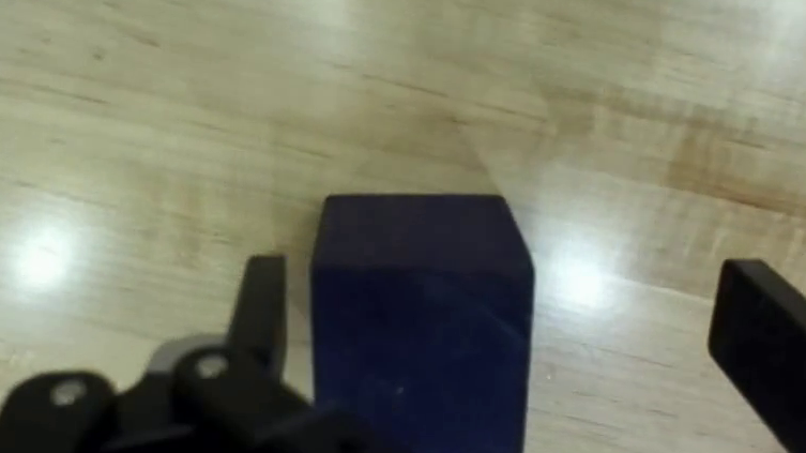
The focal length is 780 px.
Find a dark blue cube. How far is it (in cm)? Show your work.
Position in the image: (422, 349)
Edges: (312, 324), (531, 328)
Span in the image = sqrt((531 - 312)^2 + (328 - 324)^2) = 219 px
Actual span ≈ 4.8 cm
Depth = focal length * actual span / span in the image = 780 * 4.8 / 219 = 17.1 cm
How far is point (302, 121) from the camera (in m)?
0.21
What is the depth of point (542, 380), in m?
0.24
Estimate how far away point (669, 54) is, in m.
0.20
